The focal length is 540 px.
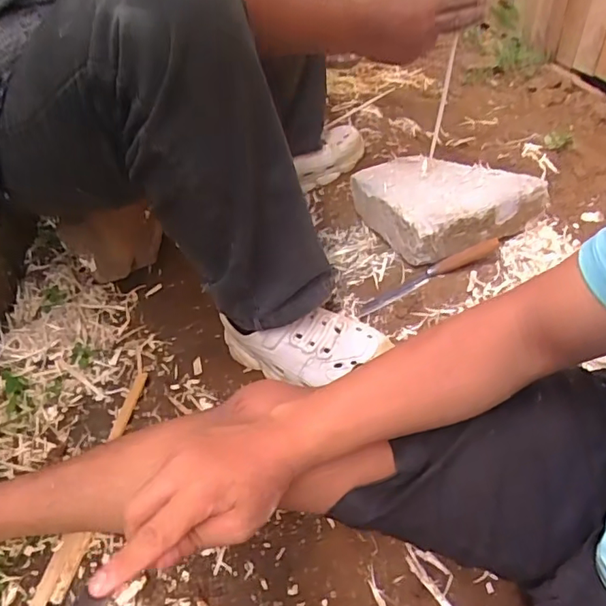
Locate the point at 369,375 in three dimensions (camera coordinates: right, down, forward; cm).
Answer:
(5.3, 5.8, 42.7)

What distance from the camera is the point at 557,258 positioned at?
748mm

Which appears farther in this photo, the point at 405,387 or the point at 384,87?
the point at 384,87

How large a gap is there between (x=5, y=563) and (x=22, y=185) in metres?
0.44

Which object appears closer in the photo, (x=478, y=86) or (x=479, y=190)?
(x=479, y=190)

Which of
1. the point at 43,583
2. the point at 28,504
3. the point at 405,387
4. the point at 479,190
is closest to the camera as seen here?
the point at 405,387

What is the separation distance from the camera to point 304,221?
23.20 inches

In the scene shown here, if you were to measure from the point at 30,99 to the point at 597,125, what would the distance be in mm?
1348

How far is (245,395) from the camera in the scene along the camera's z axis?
1.525 ft

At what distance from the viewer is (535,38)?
1776 mm

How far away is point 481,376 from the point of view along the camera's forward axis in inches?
16.05

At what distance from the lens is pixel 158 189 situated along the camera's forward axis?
0.50 metres

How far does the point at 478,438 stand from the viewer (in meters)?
0.43

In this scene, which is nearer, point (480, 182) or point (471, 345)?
point (471, 345)

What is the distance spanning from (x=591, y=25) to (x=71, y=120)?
5.469 ft

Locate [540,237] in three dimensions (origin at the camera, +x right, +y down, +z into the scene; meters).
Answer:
(0.348, -0.096, 0.791)

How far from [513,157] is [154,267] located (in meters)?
0.80

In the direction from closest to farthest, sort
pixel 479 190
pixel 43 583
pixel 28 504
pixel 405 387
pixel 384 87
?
1. pixel 405 387
2. pixel 28 504
3. pixel 43 583
4. pixel 479 190
5. pixel 384 87

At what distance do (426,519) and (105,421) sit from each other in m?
0.49

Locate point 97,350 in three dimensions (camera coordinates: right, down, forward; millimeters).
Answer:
(-321, 74, 839)

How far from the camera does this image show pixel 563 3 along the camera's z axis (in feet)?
5.52

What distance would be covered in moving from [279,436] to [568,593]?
9.84 inches

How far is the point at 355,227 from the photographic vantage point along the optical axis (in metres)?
0.91
